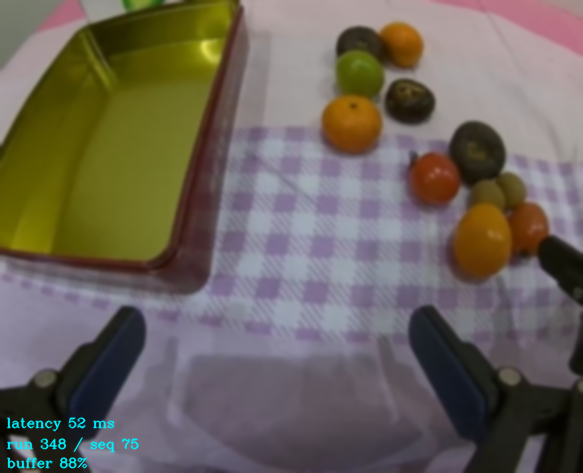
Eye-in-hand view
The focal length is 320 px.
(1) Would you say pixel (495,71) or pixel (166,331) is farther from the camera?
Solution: Pixel (495,71).
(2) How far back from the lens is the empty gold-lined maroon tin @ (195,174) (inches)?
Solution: About 6 inches.
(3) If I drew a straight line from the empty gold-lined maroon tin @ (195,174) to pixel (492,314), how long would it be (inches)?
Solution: About 7 inches.
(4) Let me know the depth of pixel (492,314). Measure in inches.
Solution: About 6 inches.
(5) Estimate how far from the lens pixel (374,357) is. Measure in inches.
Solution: About 6 inches.
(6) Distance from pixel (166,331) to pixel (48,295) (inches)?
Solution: About 4 inches.
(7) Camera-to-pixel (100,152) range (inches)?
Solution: About 8 inches.
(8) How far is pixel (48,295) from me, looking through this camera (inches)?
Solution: About 7 inches.
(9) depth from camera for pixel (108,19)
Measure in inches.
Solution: About 9 inches.
